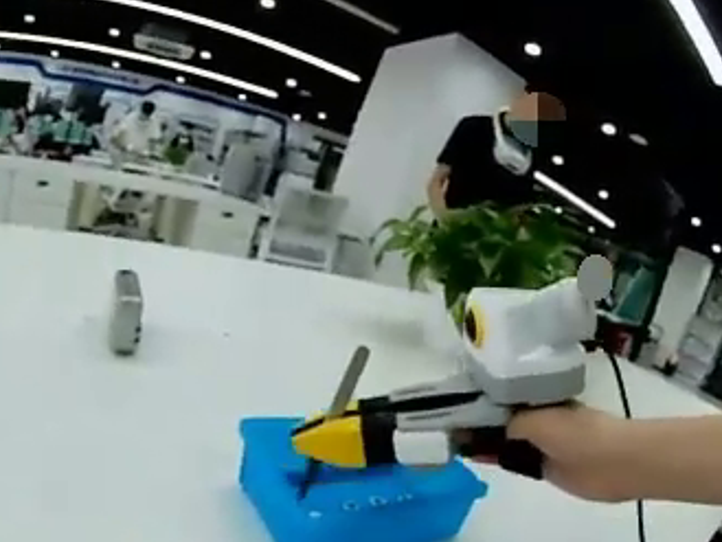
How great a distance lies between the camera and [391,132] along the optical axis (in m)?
3.540

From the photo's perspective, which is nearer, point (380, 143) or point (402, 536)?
point (402, 536)

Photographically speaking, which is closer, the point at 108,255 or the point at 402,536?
the point at 402,536

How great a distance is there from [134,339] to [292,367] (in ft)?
0.690

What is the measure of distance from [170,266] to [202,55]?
507.5 centimetres

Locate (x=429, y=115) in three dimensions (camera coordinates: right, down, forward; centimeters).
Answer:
(46.2, -114.6, 322.3)

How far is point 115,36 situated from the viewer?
182.40 inches

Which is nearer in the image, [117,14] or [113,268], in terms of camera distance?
[113,268]

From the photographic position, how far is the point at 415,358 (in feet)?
2.597

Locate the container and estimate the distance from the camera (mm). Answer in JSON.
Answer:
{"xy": [361, 514], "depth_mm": 256}

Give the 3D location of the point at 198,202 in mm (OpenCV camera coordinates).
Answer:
(-981, -433, 2672)

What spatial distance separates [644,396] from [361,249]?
2391 millimetres

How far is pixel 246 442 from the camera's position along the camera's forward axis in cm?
30.0

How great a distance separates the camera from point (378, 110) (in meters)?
3.780

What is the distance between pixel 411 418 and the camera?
26.2cm

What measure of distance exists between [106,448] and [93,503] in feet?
0.221

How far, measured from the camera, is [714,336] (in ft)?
13.886

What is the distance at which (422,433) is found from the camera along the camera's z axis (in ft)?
0.806
